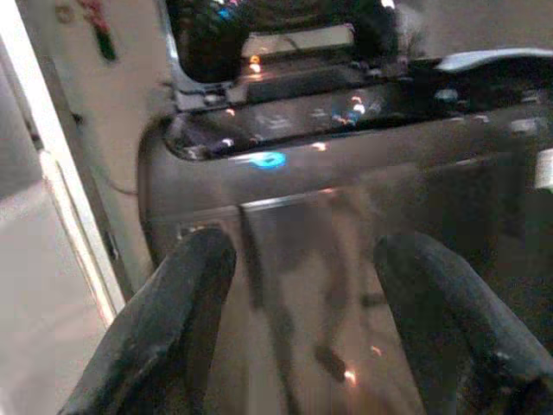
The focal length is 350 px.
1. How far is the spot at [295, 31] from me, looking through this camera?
60.9 cm
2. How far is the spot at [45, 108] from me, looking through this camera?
28.3 cm
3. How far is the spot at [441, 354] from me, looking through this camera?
6.9 cm
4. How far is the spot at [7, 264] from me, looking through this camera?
22.5 cm
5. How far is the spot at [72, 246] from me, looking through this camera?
29.8 cm
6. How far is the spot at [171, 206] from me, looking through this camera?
35.2 cm
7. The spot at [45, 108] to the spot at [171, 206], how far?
13.4 cm
